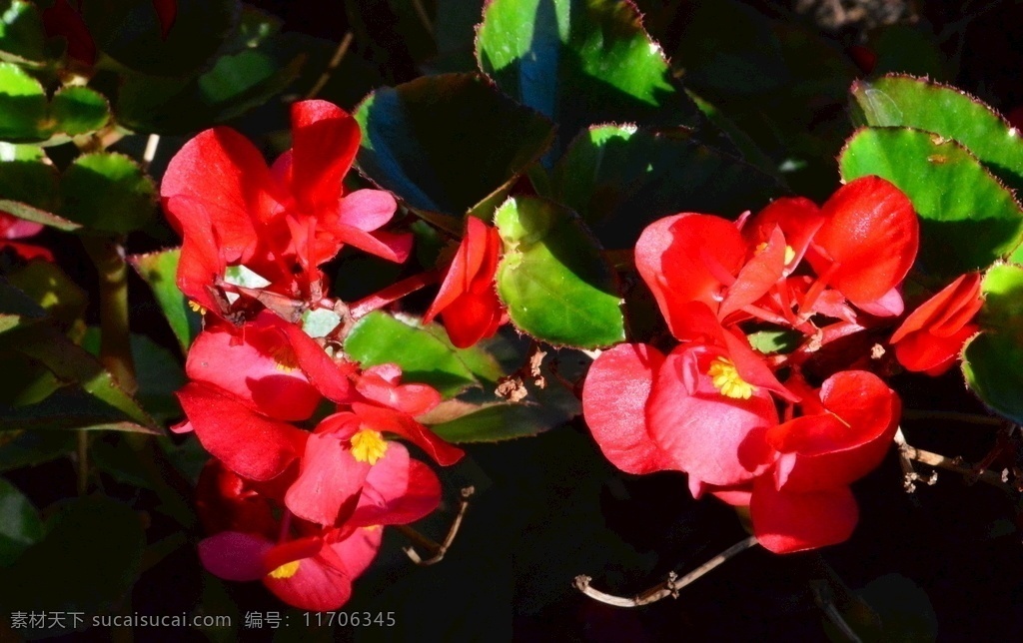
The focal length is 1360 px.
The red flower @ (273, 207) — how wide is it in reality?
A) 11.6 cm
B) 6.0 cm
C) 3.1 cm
C
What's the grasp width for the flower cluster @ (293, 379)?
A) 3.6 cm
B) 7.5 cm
A
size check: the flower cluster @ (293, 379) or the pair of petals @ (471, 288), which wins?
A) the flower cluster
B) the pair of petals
A
